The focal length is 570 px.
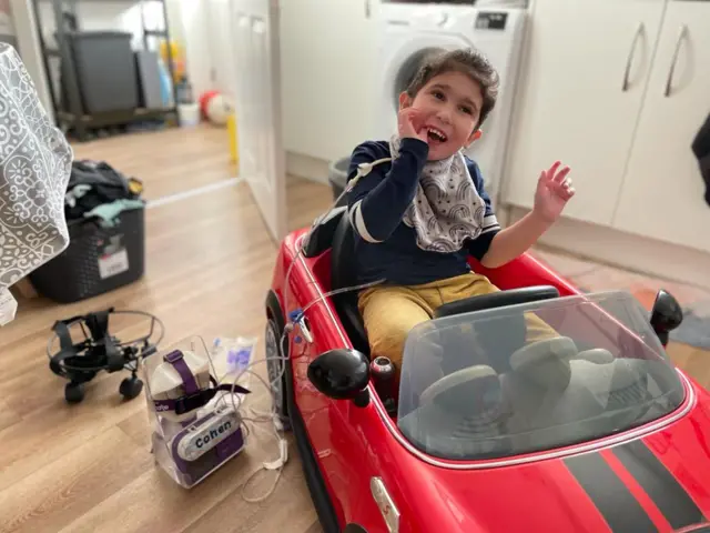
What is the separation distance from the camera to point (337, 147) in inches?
112

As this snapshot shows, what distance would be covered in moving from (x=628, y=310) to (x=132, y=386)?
1.11m

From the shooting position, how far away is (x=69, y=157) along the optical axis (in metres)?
1.22

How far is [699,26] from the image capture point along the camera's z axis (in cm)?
176

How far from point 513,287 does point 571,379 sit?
1.43ft

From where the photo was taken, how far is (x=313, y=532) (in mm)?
1080

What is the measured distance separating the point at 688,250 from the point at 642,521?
1.69 m

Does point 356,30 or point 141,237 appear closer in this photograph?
point 141,237

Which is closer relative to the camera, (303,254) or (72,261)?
(303,254)

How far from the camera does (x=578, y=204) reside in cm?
218

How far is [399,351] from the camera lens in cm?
95

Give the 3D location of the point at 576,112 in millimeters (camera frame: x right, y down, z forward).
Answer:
(793, -551, 2055)

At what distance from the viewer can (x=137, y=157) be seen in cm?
326

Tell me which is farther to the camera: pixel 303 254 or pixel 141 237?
pixel 141 237

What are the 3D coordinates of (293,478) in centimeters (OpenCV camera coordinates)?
(-13, 44, 120)

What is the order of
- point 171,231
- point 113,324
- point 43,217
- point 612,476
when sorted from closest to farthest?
point 612,476
point 43,217
point 113,324
point 171,231

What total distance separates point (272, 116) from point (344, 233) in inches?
40.1

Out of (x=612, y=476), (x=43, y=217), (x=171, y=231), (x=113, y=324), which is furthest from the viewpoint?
(x=171, y=231)

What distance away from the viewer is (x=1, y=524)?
108 cm

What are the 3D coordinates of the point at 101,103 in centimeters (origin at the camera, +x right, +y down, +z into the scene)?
(-154, -99, 348)

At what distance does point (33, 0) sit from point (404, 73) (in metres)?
2.27

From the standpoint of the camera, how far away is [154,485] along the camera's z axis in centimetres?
117

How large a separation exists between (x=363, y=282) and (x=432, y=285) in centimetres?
13
